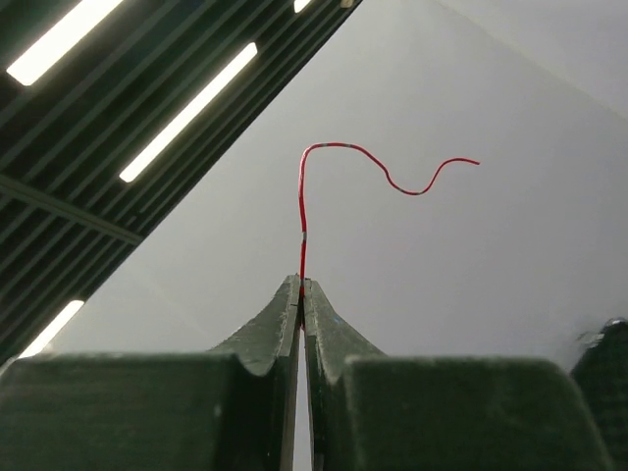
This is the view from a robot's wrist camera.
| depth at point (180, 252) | 28.6 in |
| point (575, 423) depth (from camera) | 1.2 in |
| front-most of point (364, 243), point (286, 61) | point (364, 243) |
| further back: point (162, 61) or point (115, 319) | point (162, 61) |
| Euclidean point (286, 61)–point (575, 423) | 123.0 in |
